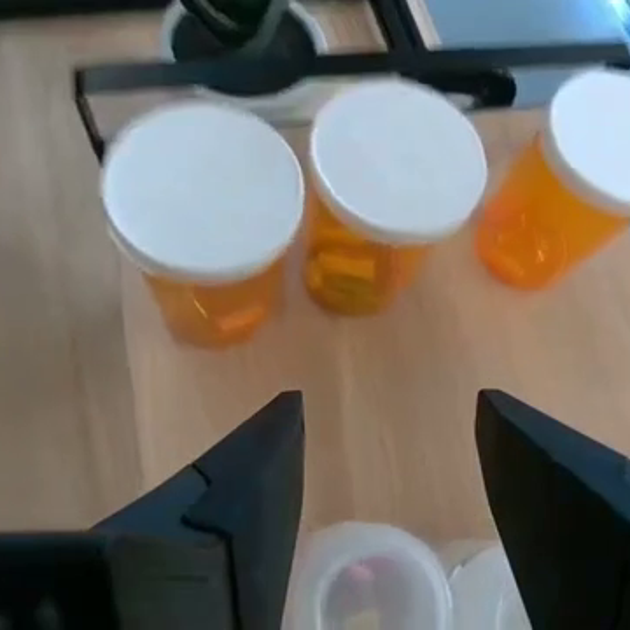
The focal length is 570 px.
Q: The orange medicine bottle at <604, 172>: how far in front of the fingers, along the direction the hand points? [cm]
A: About 5.7 centimeters
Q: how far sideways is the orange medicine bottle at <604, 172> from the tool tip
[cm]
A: Right 5.8 centimeters
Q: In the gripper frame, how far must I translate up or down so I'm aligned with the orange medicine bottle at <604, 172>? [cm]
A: Up 3.9 centimeters
